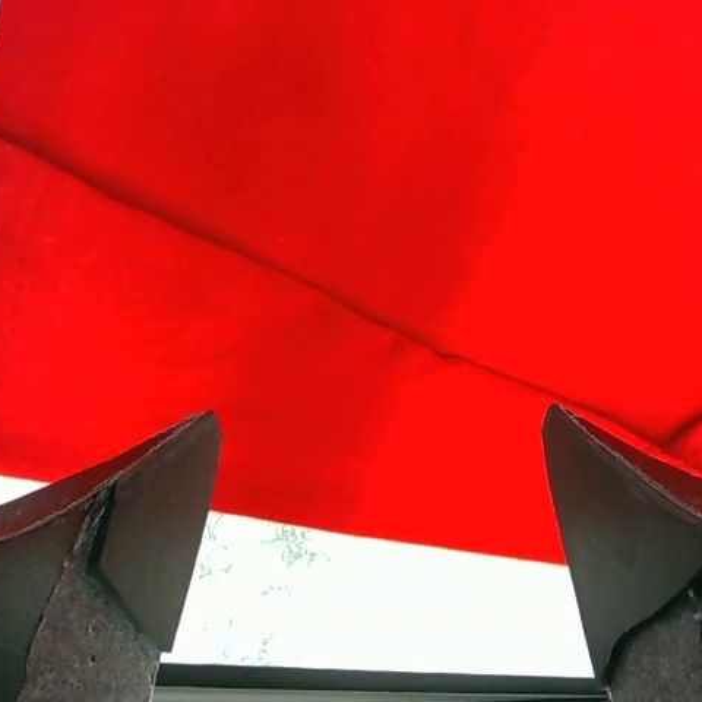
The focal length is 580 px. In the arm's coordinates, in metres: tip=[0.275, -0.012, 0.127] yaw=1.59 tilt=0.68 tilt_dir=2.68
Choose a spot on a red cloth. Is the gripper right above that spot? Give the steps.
Red cloth: at (369, 230)
Spot straight below the gripper: (289, 325)
Gap right in the image ≈ 0.038 m
Gap up in the image ≈ 0.040 m
Image right, in the arm's axes = (cos(yaw), sin(yaw)) = (cos(1.59), sin(1.59)) = (-0.019, 1.000)
Image up, in the arm's axes = (-sin(yaw), cos(yaw)) = (-1.000, -0.019)
Move = gap right · image right + gap up · image up = 0.038 · (-0.019, 1.000) + 0.040 · (-1.000, -0.019) = (-0.041, 0.037) m
Target = tip + move = (0.275, -0.012) + (-0.041, 0.037) = (0.234, 0.025) m
Length of the move = √((-0.041)² + 0.037²) = 0.055 m
Lined up (within 0.02 m)? 0.055 ≥ 0.02, so no
